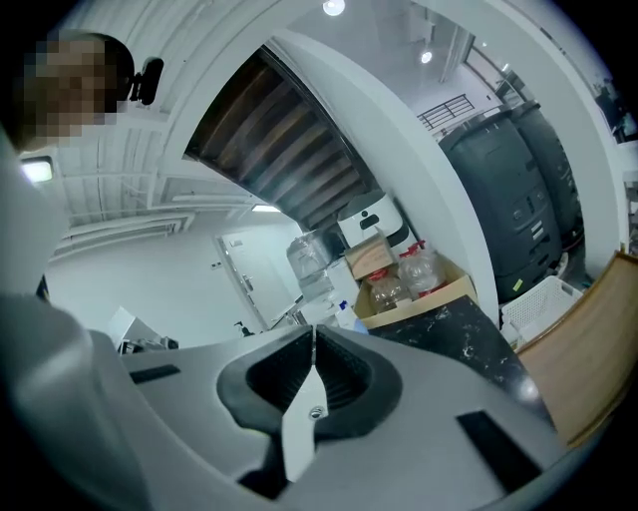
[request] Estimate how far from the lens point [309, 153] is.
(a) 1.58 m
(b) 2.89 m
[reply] (a) 1.58 m
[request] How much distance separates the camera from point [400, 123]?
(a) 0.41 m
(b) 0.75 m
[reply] (a) 0.41 m
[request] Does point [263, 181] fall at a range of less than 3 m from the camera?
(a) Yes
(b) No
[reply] (a) Yes
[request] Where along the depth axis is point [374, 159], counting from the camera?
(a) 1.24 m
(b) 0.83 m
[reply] (a) 1.24 m
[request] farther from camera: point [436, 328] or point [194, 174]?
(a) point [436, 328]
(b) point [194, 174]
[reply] (b) point [194, 174]
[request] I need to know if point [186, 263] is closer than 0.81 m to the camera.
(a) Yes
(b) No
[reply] (b) No
